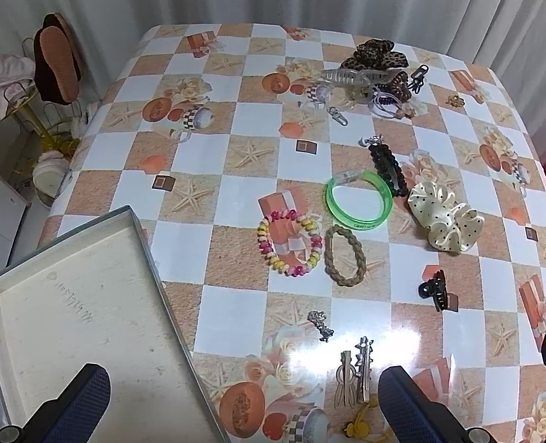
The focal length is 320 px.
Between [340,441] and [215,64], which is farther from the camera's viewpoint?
[215,64]

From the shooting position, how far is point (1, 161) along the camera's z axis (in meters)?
0.95

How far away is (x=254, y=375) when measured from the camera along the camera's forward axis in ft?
0.88

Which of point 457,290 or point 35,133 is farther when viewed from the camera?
point 35,133

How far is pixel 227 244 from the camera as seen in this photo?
0.33 m

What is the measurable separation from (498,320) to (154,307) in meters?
0.39

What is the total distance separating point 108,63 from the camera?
75.5 cm

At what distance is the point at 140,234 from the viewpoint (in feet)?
0.94

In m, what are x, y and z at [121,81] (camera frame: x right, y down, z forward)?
(-0.237, -0.240, 0.451)

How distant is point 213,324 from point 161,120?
284mm

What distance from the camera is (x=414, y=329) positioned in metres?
0.29

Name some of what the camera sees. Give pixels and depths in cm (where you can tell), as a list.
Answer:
- cream dotted scrunchie [446, 222]: 31.2 cm
- green bangle [359, 203]
- empty shallow tray [114, 366]: 25.4 cm
- colourful bead bracelet [289, 243]
- brown braided band [344, 254]

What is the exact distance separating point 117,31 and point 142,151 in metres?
0.60

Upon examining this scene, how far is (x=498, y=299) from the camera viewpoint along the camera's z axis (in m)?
0.31

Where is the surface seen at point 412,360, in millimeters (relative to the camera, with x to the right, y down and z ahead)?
(143, 132, 279)

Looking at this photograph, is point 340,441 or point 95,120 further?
point 95,120

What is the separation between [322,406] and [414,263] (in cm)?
18.1

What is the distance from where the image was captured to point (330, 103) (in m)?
0.44
